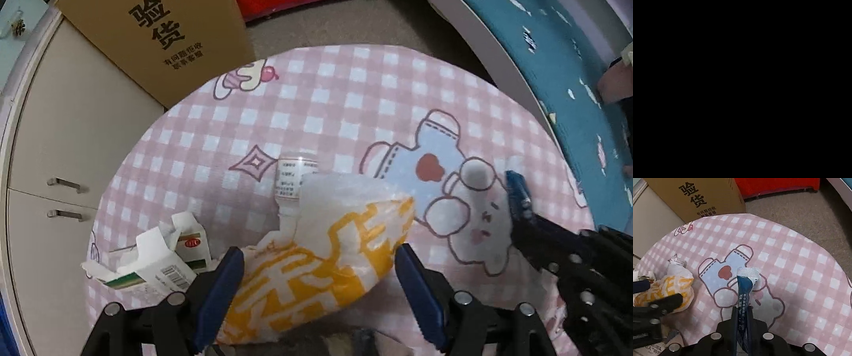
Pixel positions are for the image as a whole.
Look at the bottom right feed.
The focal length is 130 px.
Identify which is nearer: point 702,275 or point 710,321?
point 710,321

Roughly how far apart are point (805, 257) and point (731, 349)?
0.442 ft

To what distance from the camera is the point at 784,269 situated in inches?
6.17

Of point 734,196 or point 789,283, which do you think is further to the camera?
point 734,196

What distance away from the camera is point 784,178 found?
95.7 centimetres

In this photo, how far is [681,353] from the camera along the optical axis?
0.194ft

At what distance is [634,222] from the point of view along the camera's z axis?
535 mm

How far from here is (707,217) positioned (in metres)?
0.245

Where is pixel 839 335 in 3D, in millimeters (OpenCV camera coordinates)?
(107, 72, 104)

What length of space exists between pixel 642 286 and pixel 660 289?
0.146ft

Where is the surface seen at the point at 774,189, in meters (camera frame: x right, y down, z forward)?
(0.290, -0.723, 1.083)

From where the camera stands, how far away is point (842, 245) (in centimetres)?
79.8

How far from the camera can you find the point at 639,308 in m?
0.091

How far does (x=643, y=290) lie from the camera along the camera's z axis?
0.546ft

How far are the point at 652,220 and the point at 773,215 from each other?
0.952m

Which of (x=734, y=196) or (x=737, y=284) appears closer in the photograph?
(x=737, y=284)

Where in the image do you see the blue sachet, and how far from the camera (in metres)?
[745, 290], 0.127 metres

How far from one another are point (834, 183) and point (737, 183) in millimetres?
811
